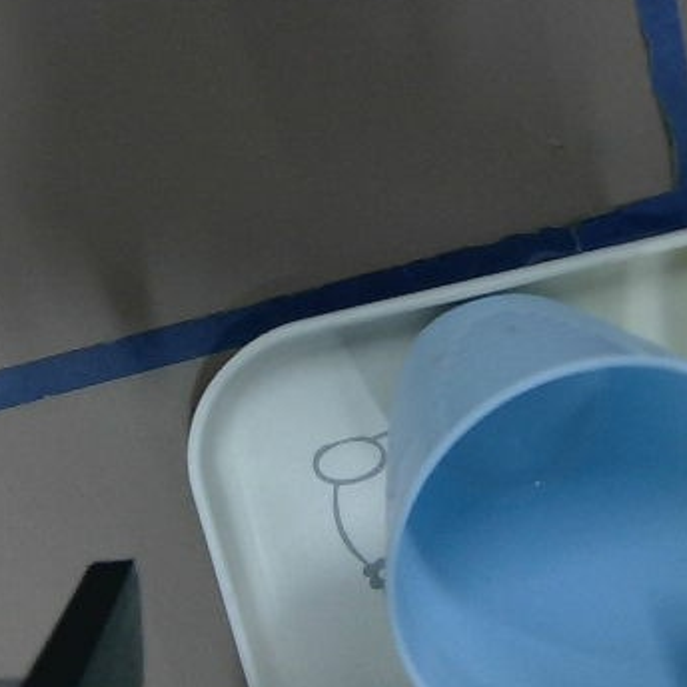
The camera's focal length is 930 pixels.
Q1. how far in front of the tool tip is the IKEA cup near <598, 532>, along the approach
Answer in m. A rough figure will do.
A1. It's 0.04 metres.

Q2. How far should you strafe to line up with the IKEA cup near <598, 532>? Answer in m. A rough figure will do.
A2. Estimate: 0.04 metres right.

